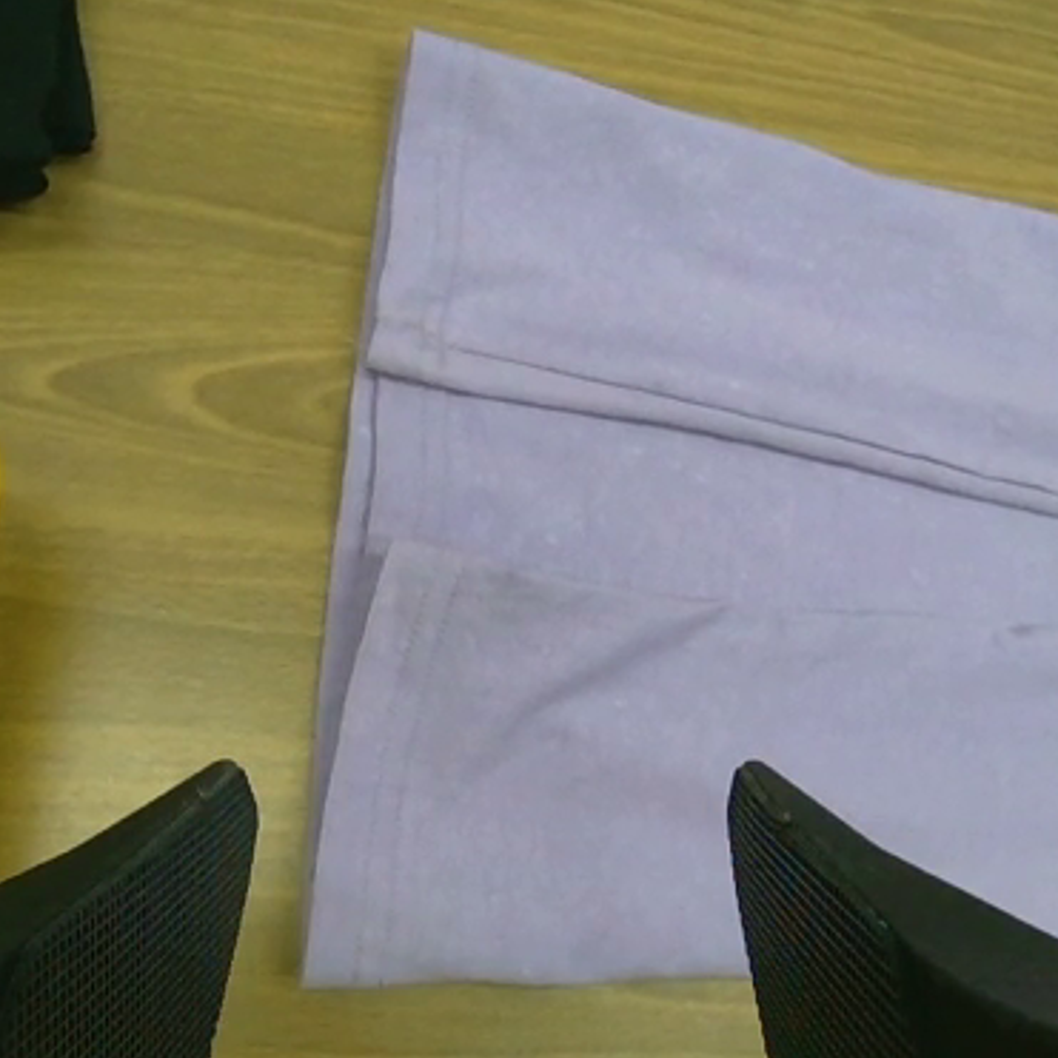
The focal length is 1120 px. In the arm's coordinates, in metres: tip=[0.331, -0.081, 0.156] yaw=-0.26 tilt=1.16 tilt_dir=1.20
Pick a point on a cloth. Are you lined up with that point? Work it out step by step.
Cloth: pixel (685, 357)
Spot straight below the gripper: (372, 866)
Gap right in the image: about 0.088 m
Gap up in the image: about 0.150 m
Image right, in the arm's axes = (cos(yaw), sin(yaw)) = (cos(-0.26), sin(-0.26)) = (0.966, -0.257)
Image up, in the arm's axes = (-sin(yaw), cos(yaw)) = (0.257, 0.966)
Move = gap right * image right + gap up * image up = 0.088 * (0.966, -0.257) + 0.150 * (0.257, 0.966) = (0.124, 0.122) m
New position = tip + move = (0.331, -0.081) + (0.124, 0.122) = (0.455, 0.041) m
Distance to move = sqrt(0.124^2 + 0.122^2) = 0.174 m
Lined up (within 0.02 m)? 0.174 >= 0.02, so no
